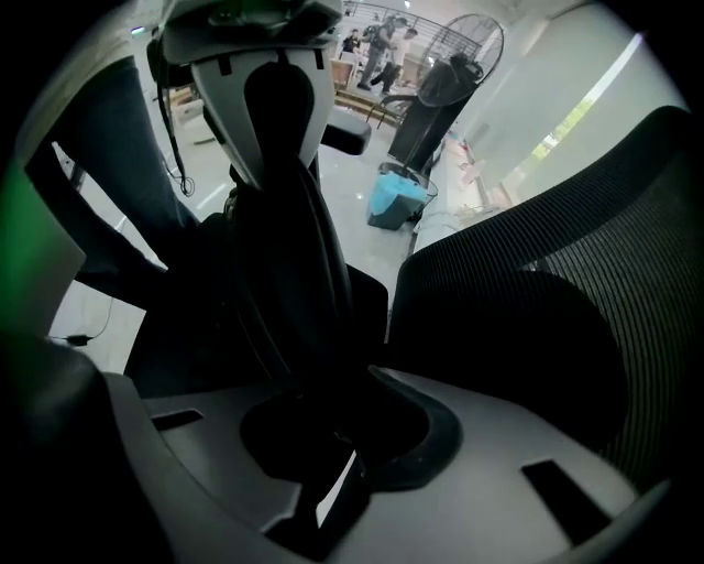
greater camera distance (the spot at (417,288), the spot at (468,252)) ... spot at (417,288)
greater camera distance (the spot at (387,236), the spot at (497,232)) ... spot at (387,236)
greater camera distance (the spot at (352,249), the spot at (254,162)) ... spot at (352,249)
